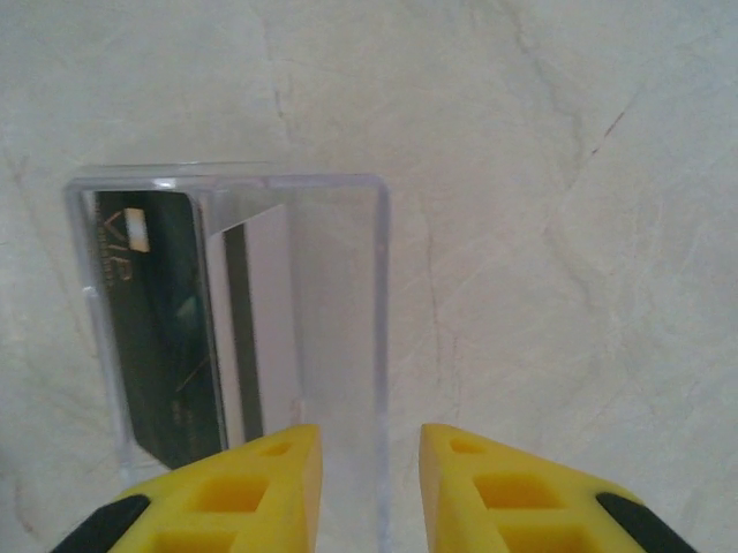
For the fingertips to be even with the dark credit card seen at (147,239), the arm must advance 3.7 centimetres.
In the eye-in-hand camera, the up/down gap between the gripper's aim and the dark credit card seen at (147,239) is 3.2 centimetres up.
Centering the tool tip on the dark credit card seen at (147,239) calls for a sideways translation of 5.6 centimetres to the left.
